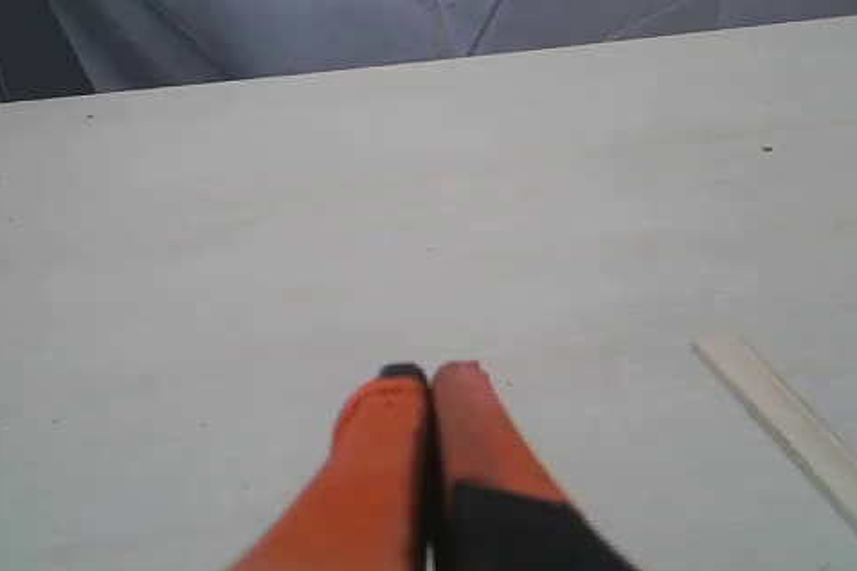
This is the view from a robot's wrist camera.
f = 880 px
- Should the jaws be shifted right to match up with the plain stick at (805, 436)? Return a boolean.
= true
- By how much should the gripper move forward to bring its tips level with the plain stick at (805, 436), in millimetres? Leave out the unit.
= 188
